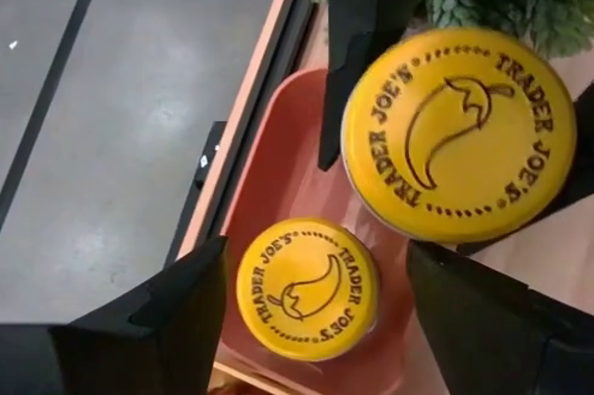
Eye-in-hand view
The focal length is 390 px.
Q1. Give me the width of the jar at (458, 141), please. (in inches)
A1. Maybe 2.0 in.

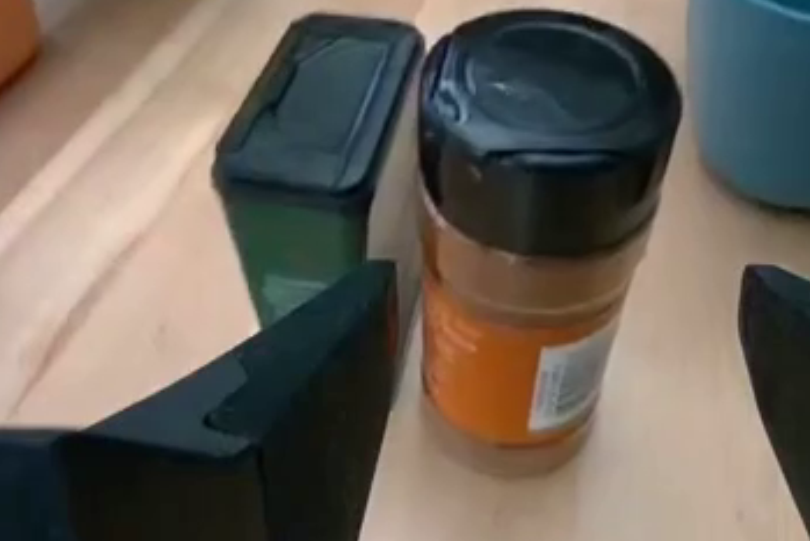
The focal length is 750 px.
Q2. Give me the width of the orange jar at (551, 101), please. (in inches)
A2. Maybe 1.6 in.

